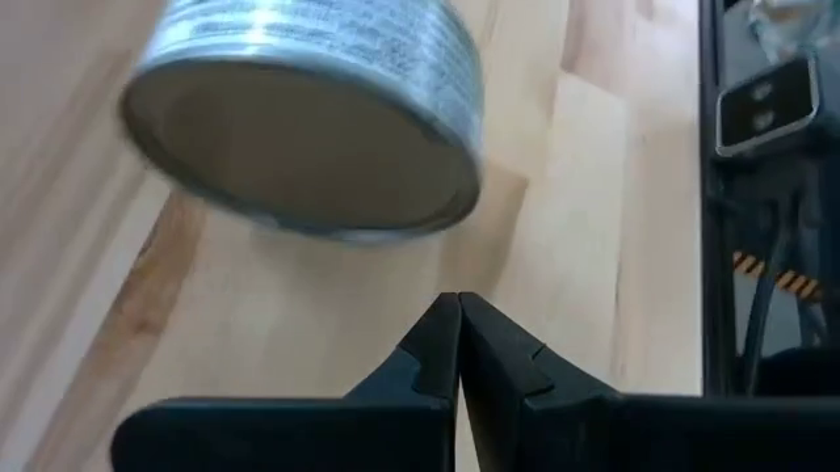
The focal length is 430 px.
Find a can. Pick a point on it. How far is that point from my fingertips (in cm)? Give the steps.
Where the fingertips would meet: pixel (462, 314), depth ≈ 11.0 cm
Can: pixel (302, 104), depth ≈ 7.9 cm
Ahead = object depth − fingertip depth = 7.9 − 11.0 = -3.1 cm
Right of the fingertips ≈ -3.3 cm
Down from the fingertips ≈ -4.4 cm
Total distance = √(ahead² + right² + down²) = √((-3.1)² + (-3.3)² + (-4.4)²) = 6.3 cm
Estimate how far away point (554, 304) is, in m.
0.175
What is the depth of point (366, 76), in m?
0.073
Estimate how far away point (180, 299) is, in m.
0.129
